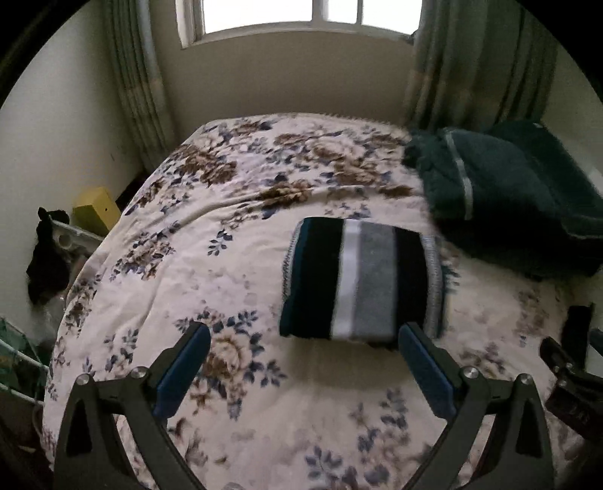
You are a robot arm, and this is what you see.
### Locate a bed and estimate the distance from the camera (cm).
(158,271), 50.9 cm

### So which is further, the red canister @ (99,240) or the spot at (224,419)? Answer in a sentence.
I can't see the red canister here.

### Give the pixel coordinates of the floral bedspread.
(196,271)

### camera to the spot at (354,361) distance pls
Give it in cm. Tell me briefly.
Close to 38.6 cm.

